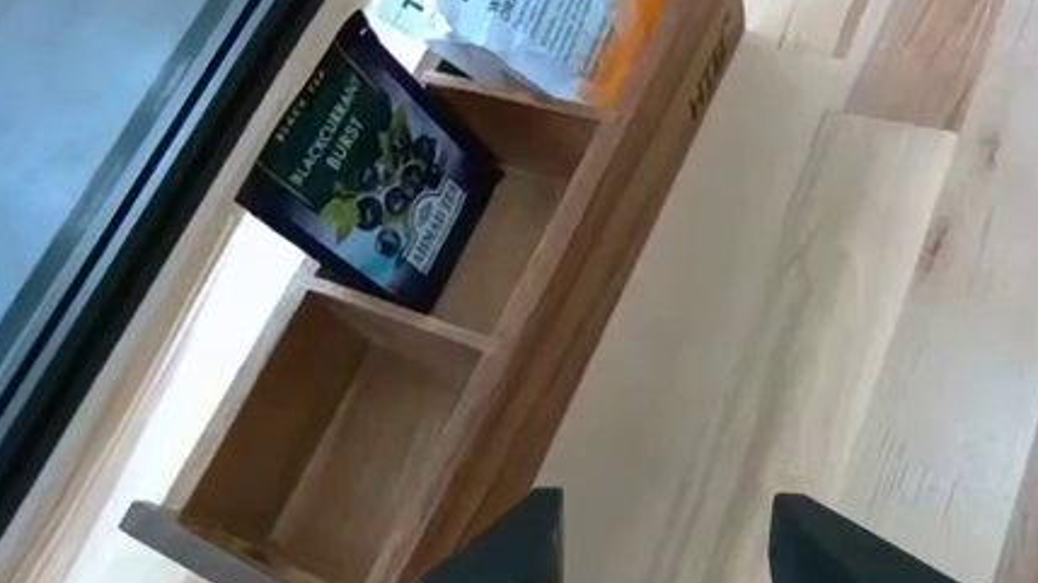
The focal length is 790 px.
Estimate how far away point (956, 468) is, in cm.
21.6
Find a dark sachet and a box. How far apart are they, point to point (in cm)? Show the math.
Dark sachet: pixel (368, 170), depth ≈ 23.2 cm
Box: pixel (630, 172), depth ≈ 24.0 cm
Offset across the image ≈ 7.8 cm
Depth offset = 24.0 - 23.2 = 0.8 cm
Distance = √(offset across the image² + depth offset²) = √(7.8² + 0.8²) = 7.8 cm
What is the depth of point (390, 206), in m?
0.241
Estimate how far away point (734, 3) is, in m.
0.274
